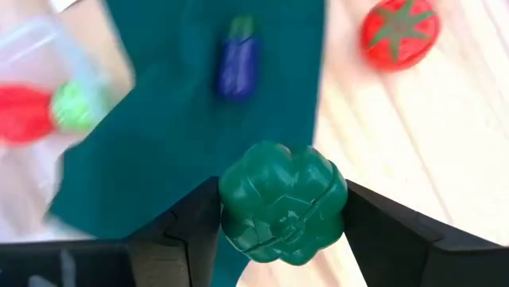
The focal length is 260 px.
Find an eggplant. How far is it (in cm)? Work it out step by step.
Location: (237, 78)
Edges: (236, 99), (242, 17)
Size in the image = √((242 − 236)² + (99 − 17)²) = 82 px
Actual size ≈ 7.1 cm
Depth = focal length × actual size / size in the image = 260 × 7.1 / 82 = 22.5 cm
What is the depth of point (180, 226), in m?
0.065
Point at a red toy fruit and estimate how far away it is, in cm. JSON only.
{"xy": [400, 30], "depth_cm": 18.4}
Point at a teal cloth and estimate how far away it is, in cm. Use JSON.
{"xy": [173, 134], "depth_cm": 20.2}
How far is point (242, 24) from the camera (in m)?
0.221
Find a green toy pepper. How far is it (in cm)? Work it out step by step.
Location: (283, 186)
Edges: (221, 198), (341, 208)
Size in the image = √((341 − 221)² + (208 − 198)²) = 120 px
Actual size ≈ 4.2 cm
Depth = focal length × actual size / size in the image = 260 × 4.2 / 120 = 9.1 cm
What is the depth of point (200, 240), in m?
0.072
